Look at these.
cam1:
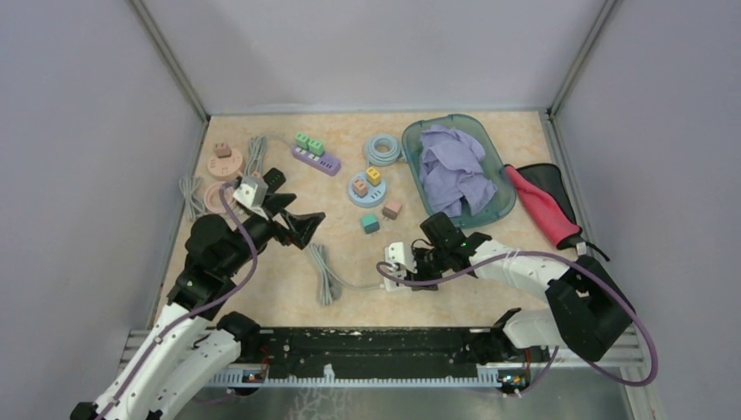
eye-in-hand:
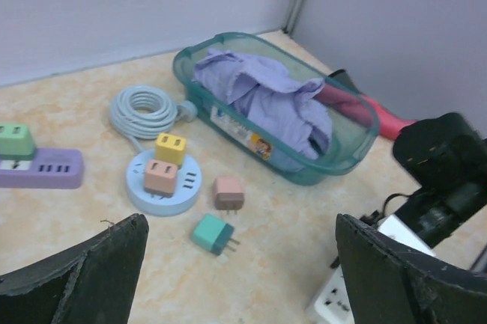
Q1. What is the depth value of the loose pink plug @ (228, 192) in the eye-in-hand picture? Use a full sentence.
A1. Measured from the camera, the loose pink plug @ (228, 192) in the eye-in-hand picture is 481 mm away.

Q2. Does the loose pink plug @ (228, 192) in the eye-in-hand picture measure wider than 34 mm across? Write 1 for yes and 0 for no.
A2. 1

